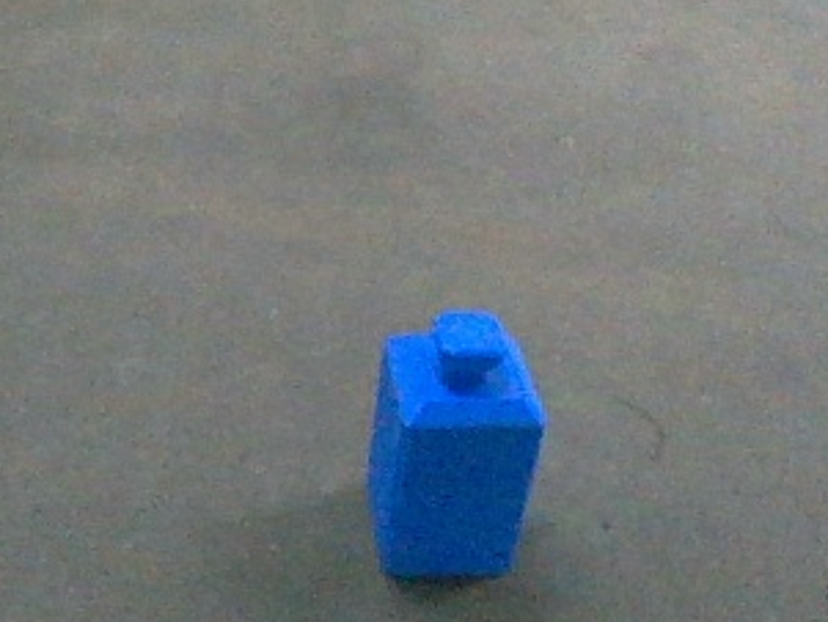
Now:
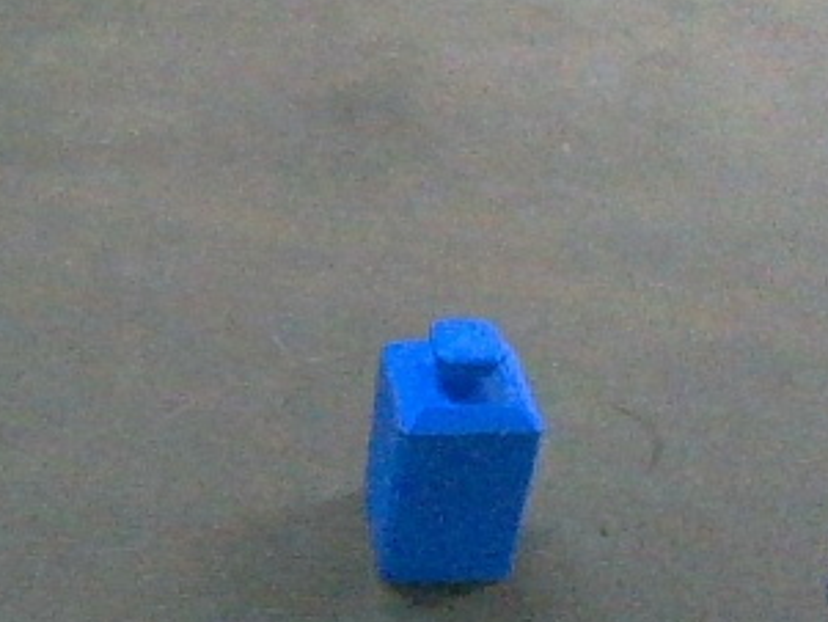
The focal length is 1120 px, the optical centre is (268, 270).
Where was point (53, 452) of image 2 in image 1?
[55, 446]
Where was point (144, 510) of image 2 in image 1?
[146, 504]
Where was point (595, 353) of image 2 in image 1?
[598, 347]
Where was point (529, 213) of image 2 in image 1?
[532, 206]
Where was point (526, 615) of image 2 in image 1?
[529, 609]
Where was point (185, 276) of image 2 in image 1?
[187, 269]
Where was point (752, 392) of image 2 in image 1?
[756, 386]
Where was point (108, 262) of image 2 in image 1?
[110, 256]
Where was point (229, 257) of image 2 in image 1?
[231, 250]
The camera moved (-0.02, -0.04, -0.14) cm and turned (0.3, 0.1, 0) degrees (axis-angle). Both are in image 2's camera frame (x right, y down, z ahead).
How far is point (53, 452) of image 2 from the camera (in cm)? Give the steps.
In image 1: (55, 446)
Lens distortion: small
Without the rotation = (55, 446) rotated by (-0.3, -0.1, 0) degrees = (53, 452)
Disparity in x = 53 - 53 = 0 px, too small to triangulate
Depth ≈ 43.1 cm
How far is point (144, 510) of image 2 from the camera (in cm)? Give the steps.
In image 1: (146, 504)
Lens distortion: small
Without the rotation = (146, 504) rotated by (-0.3, -0.1, 0) degrees = (144, 510)
Disparity in x = 144 - 144 = 0 px, too small to triangulate
Depth ≈ 40.6 cm
